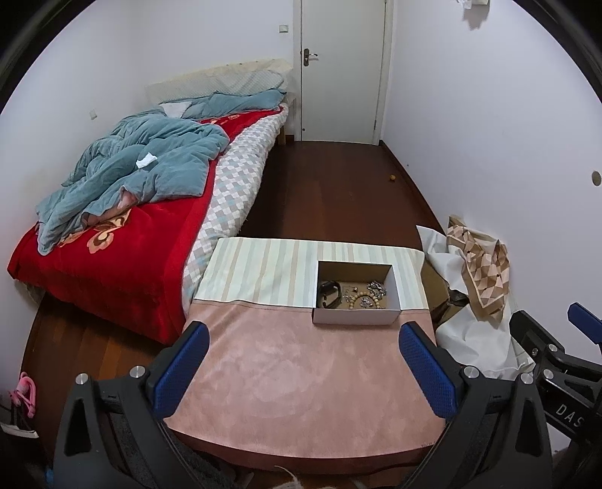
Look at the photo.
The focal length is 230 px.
closer to camera (the point at (416, 270) vs the point at (391, 277)): The point at (391, 277)
range the point at (340, 141) to the point at (364, 237): 1523 millimetres
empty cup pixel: Empty cup not found
distant one of the point at (236, 316), the pink cloth at pixel (301, 369): The point at (236, 316)
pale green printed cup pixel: No pale green printed cup in this image
the jewelry at pixel (362, 295) camera distance: 525 millimetres
camera depth of the box at pixel (356, 316): 447 millimetres
